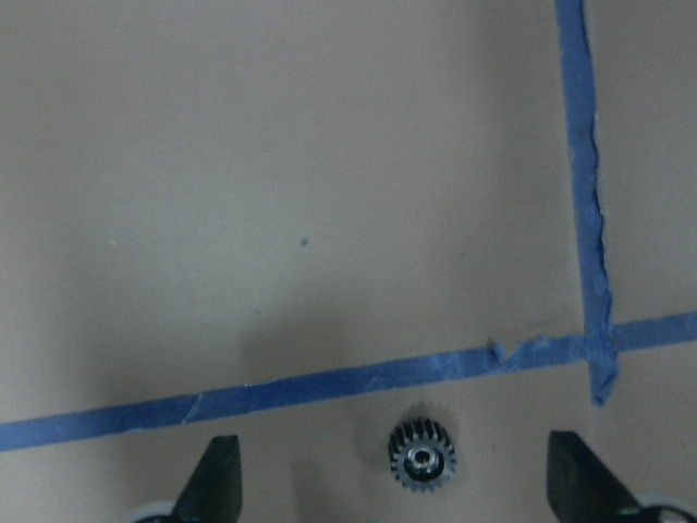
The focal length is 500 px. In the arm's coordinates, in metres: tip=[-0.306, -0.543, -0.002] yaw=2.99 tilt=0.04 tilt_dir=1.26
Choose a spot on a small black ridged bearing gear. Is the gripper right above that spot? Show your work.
Small black ridged bearing gear: at (422, 452)
Going straight down, the gripper lands at: (389, 436)
Offset right in the picture ≈ 0.011 m
Offset up in the picture ≈ -0.005 m
Picture right, in the arm's axes = (cos(yaw), sin(yaw)) = (cos(2.99), sin(2.99)) = (-0.989, 0.151)
Picture up, in the arm's axes = (-sin(yaw), cos(yaw)) = (-0.151, -0.989)
Move = offset right × picture right + offset up × picture up = 0.011 × (-0.989, 0.151) + (-0.005) × (-0.151, -0.989) = (-0.010, 0.007) m
Target = tip + move = (-0.306, -0.543) + (-0.010, 0.007) = (-0.316, -0.536) m
Distance to move = √((-0.010)² + 0.007²) = 0.012 m
Lined up (within 0.02 m)? 0.012 < 0.02, so yes
